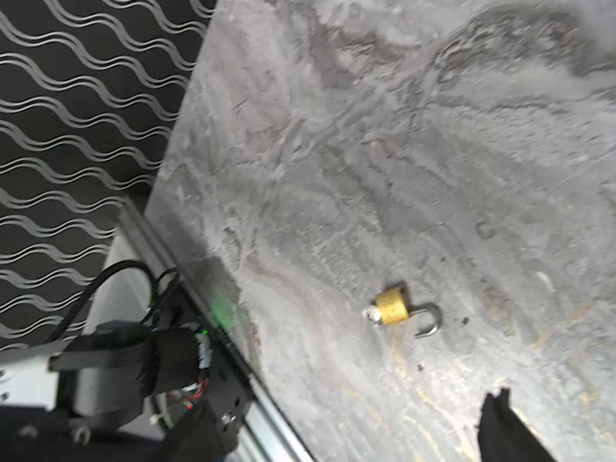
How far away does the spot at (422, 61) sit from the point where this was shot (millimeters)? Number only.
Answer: 329
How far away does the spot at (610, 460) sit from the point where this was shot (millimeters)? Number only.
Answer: 235
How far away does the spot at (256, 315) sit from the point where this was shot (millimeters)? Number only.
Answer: 460
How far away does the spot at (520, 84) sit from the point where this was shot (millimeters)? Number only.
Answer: 274
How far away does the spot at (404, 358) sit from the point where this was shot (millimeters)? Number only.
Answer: 333
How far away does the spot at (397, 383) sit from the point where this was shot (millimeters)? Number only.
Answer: 337
